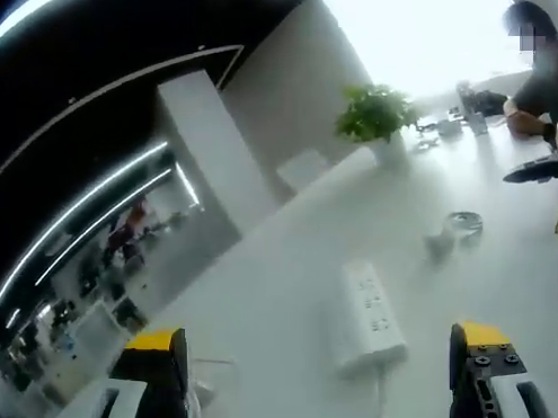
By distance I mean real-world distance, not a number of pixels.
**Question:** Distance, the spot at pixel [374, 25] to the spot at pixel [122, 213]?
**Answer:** approx. 4.51 meters

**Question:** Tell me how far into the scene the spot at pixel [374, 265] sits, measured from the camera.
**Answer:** approx. 0.41 meters

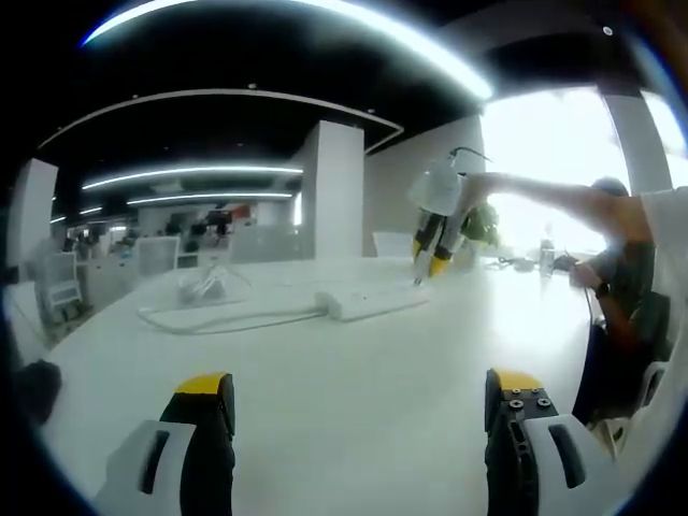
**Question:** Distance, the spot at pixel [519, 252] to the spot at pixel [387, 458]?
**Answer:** approx. 2.35 meters

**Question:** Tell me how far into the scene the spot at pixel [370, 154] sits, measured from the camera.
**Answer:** approx. 3.69 meters

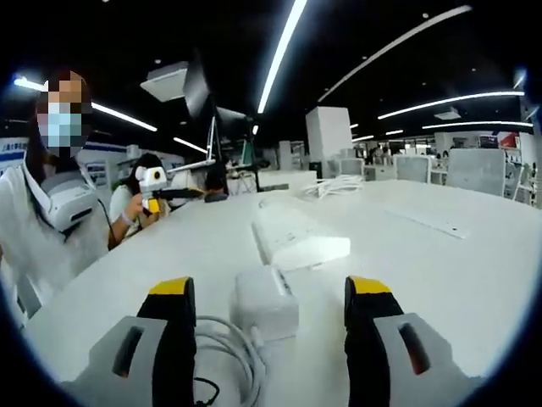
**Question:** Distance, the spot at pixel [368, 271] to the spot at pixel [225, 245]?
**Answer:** approx. 0.20 meters

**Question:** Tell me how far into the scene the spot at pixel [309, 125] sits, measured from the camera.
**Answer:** approx. 4.69 meters

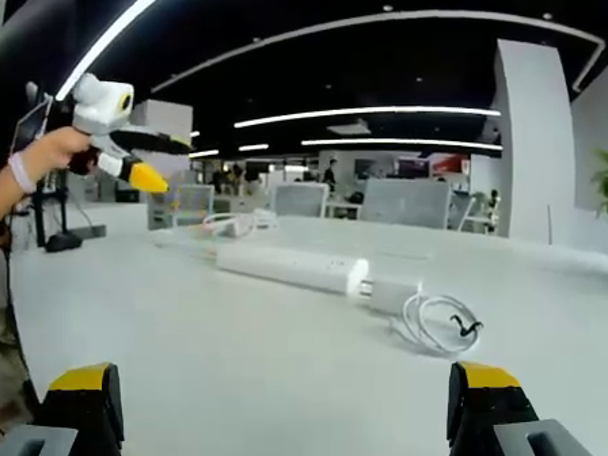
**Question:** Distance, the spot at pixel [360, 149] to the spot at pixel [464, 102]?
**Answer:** approx. 2.01 meters

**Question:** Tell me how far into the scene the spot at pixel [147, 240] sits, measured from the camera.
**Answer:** approx. 0.60 meters

